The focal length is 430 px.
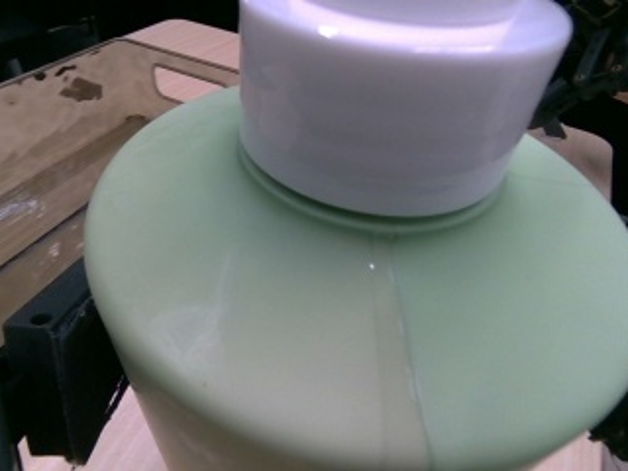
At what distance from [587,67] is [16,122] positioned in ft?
1.37

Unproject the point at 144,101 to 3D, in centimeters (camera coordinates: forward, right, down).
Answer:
(39.4, -16.1, -12.8)

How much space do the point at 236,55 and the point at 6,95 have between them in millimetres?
298

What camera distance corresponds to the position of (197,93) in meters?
0.46

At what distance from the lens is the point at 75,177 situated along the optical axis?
33.8cm

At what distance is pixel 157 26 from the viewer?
0.58 metres

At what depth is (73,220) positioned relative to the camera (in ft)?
0.65

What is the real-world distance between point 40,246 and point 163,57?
0.23m

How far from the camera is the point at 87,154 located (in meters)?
0.36

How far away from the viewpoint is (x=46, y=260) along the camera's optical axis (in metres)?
0.19

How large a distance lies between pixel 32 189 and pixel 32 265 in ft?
0.57

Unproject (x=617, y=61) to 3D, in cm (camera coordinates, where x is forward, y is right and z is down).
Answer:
(31.3, 21.4, -12.3)

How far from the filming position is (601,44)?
0.31 meters

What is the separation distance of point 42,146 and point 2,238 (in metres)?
0.09

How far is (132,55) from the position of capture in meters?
0.36

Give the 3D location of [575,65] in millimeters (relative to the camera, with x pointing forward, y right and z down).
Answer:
(323, 192, -125)

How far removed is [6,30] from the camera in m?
1.00

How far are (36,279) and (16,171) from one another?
0.18 metres
